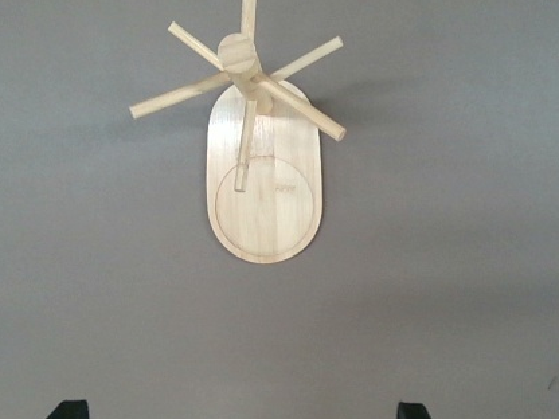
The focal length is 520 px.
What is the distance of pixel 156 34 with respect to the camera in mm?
621

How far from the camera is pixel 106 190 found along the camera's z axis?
25.04 inches

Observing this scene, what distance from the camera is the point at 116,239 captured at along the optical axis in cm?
64.1

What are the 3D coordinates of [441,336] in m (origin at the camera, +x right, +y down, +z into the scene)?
(0.202, 0.158, 0.642)

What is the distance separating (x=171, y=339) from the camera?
25.56 inches

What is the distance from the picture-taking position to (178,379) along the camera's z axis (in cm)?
65.3

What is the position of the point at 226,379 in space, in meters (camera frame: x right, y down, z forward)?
(-0.068, 0.217, 0.652)

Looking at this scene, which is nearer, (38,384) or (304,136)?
(304,136)

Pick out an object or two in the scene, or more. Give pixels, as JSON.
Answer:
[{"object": "rack", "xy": [258, 137]}]

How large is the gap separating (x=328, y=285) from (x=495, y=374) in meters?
0.24

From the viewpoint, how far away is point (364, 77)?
621 mm

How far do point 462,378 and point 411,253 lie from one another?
17.4 centimetres

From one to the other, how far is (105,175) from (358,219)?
1.023 feet

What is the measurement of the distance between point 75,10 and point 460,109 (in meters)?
0.47

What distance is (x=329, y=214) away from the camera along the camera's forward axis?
2.078 ft

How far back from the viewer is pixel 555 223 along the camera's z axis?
0.63m
